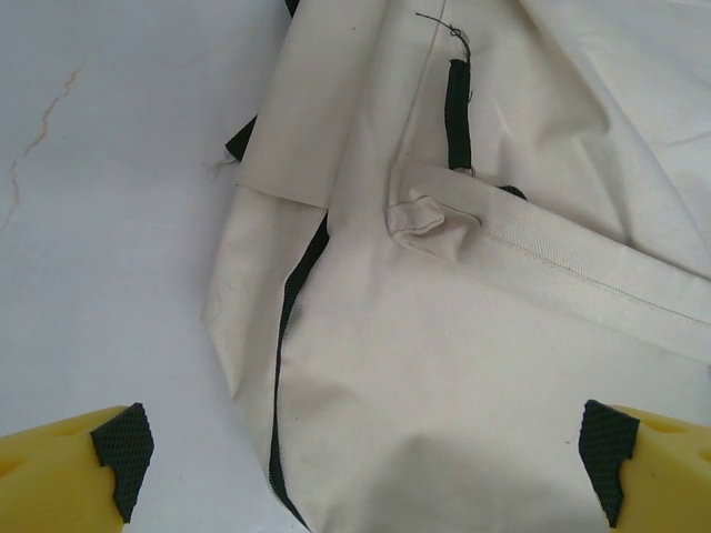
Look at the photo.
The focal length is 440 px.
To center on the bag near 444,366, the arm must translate right.
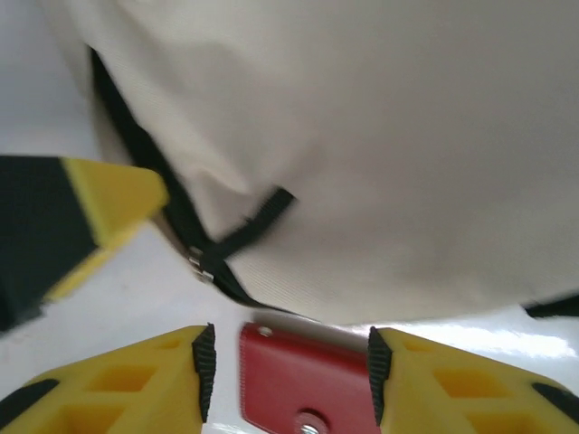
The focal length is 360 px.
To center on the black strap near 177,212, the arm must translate left.
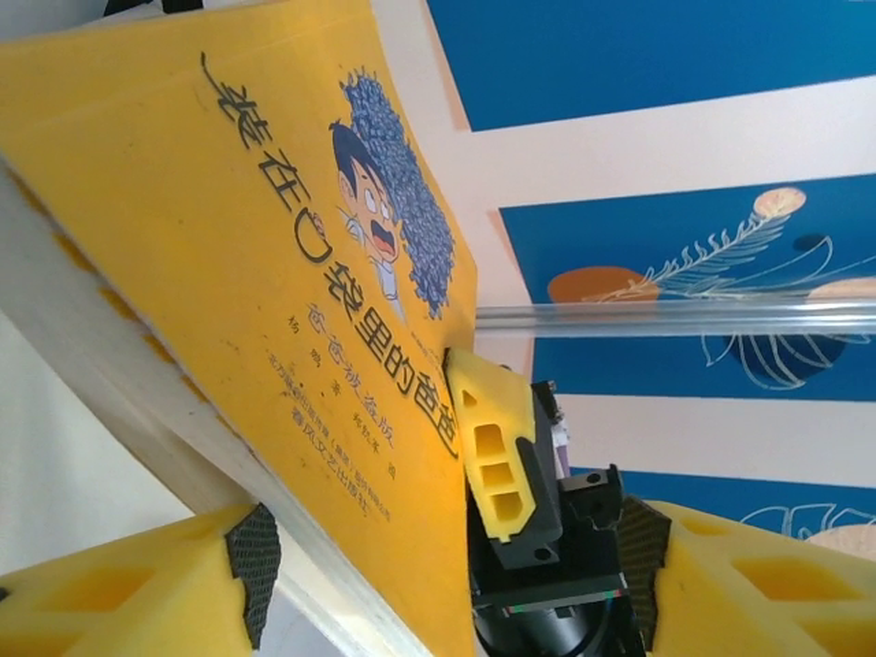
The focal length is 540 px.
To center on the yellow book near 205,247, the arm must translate left.
